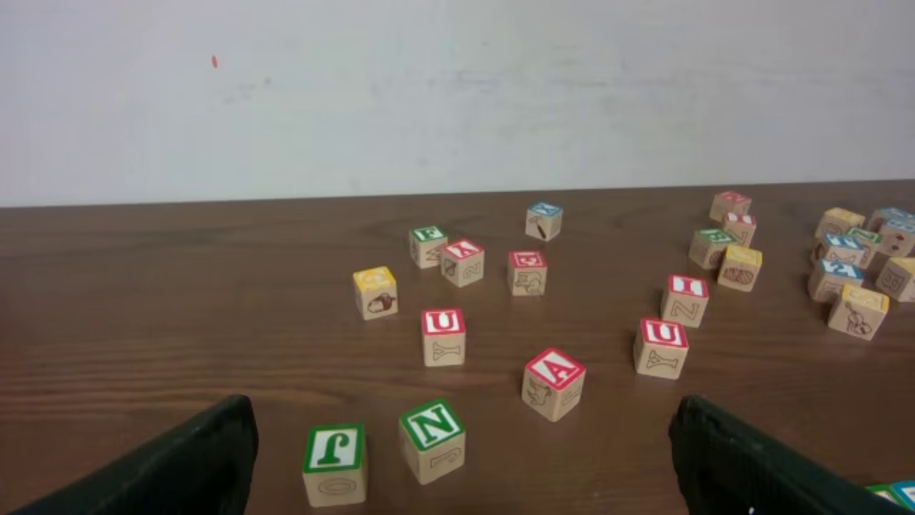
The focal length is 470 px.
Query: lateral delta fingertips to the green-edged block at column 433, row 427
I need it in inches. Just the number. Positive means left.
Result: +0.6
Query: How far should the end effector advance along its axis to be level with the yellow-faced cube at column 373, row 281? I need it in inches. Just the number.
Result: 10.8
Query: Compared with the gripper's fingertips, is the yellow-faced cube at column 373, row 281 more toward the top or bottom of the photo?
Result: top
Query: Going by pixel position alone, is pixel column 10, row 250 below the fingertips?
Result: no
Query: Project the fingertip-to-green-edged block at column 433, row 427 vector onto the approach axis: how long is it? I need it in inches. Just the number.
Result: 4.9
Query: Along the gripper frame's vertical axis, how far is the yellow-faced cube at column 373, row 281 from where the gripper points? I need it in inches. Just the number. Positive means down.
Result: +4.6
